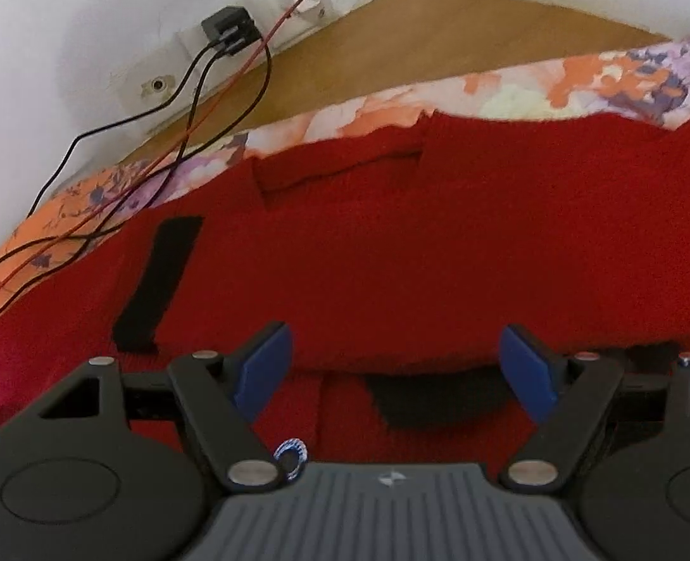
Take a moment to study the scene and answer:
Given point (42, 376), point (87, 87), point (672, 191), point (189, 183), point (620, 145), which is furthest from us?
point (87, 87)

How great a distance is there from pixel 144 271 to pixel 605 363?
0.308m

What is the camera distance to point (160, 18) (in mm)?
441

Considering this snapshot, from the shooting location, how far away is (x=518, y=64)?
1.218 ft

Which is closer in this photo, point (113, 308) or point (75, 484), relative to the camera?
point (75, 484)

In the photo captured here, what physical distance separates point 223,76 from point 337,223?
33.8 cm

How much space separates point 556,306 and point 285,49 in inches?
19.09

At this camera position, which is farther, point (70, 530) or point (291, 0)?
point (291, 0)

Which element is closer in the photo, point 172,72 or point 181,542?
point 181,542

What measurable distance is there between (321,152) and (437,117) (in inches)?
3.53

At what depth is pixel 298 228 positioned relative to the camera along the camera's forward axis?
11.90 inches

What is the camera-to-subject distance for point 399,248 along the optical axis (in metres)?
0.258

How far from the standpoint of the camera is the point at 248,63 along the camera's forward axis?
1.657 feet

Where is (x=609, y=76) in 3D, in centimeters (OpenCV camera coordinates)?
(21.0, -15.9, 30.9)

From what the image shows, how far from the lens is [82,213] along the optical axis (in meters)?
0.428

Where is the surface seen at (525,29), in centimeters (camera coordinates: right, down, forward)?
(18.0, -25.2, 40.4)

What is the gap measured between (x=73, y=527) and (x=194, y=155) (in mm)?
415

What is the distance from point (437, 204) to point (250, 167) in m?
0.155

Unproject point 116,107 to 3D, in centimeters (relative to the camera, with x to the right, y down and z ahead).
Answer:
(-26.9, -18.7, 47.2)

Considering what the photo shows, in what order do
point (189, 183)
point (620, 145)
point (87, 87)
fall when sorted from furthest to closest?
point (87, 87) > point (189, 183) > point (620, 145)

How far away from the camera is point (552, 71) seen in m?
0.333

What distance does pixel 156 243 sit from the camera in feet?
1.094

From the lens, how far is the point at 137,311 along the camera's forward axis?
295 millimetres
